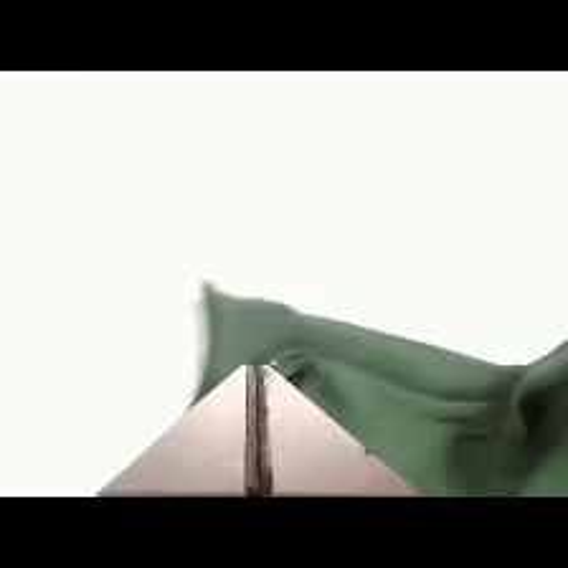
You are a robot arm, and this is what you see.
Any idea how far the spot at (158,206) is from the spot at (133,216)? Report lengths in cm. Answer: 2.1 centimeters
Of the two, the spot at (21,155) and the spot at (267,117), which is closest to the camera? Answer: The spot at (21,155)
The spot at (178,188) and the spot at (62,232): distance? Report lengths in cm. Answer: 9.4 centimeters
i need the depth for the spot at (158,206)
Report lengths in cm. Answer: 46.3 centimeters
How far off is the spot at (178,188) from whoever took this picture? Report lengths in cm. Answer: 47.1 centimeters
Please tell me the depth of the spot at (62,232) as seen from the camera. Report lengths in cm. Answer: 43.4 centimeters
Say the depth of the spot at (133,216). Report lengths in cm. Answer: 45.5 centimeters
